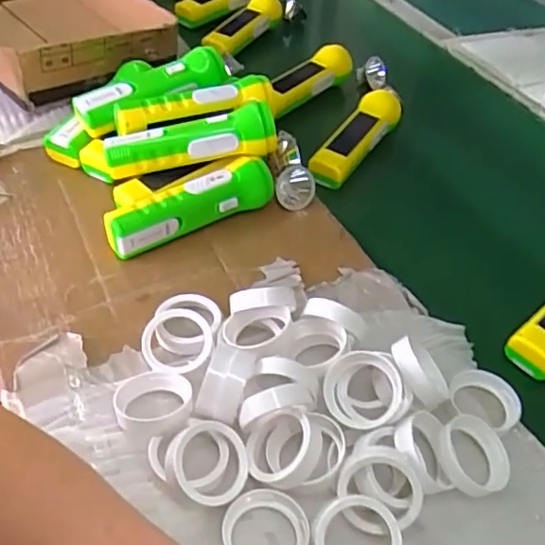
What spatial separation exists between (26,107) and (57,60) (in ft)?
0.216

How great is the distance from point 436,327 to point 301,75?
37.2 cm

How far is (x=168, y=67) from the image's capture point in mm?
583

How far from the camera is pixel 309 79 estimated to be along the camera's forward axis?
0.687 meters

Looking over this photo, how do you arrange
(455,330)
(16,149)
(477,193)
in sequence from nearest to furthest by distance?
(455,330) → (16,149) → (477,193)

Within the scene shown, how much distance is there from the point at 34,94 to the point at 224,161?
8.95 inches

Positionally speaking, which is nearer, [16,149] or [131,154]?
[131,154]

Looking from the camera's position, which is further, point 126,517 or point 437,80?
point 437,80

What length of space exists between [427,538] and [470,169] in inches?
19.43

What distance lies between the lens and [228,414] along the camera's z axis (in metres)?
0.392

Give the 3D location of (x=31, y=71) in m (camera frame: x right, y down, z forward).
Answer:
(-0.244, -0.203, 0.598)

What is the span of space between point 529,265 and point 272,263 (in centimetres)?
32.5

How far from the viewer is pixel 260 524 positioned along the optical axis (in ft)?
1.208

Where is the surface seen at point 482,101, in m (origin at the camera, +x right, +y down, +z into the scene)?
(0.264, -0.215, 0.739)

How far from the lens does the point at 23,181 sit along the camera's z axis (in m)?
0.582

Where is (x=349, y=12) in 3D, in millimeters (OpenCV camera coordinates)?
(120, -403, 918)

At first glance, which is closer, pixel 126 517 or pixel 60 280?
pixel 126 517

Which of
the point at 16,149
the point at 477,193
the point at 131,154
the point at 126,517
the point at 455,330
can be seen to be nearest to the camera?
the point at 126,517

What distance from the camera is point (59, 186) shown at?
22.87 inches

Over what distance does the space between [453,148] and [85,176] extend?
44.9 cm

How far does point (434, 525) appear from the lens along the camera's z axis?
36.8 cm

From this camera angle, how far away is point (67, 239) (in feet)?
1.734

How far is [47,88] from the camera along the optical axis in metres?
0.625
